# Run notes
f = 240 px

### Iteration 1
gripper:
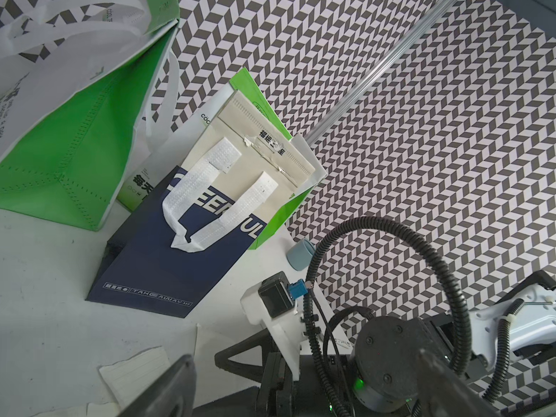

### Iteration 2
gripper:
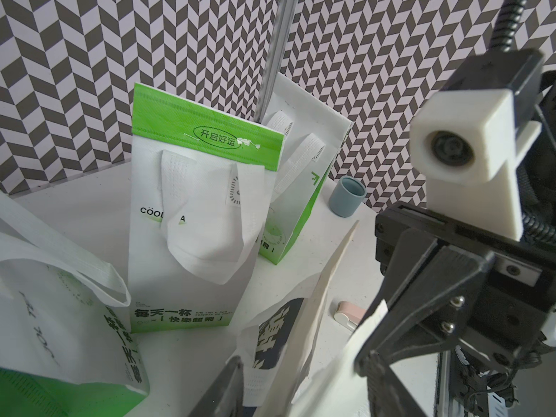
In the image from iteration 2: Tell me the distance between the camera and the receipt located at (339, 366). I'd estimate 107 mm.
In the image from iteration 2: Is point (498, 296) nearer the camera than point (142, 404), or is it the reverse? Point (498, 296), by the look of it.

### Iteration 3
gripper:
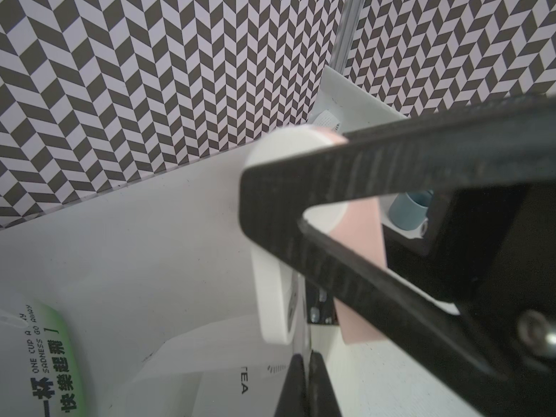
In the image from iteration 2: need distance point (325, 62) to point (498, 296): roughly 660 mm
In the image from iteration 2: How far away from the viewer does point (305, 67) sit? Around 682 mm.
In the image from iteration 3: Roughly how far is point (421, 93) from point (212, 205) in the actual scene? 522 mm or so.
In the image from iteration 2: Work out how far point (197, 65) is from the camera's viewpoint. Estimated at 528 mm.
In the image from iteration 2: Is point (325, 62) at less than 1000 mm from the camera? yes
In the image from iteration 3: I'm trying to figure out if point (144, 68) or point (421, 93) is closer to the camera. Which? It looks like point (144, 68) is nearer.
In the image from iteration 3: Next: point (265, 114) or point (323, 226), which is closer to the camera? Point (323, 226) is closer to the camera.
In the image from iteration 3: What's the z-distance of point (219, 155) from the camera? Around 568 mm.
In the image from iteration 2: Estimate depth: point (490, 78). 94 mm.
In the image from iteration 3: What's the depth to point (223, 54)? That's 467 mm.
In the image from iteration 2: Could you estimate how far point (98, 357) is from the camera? It's 191 mm away.
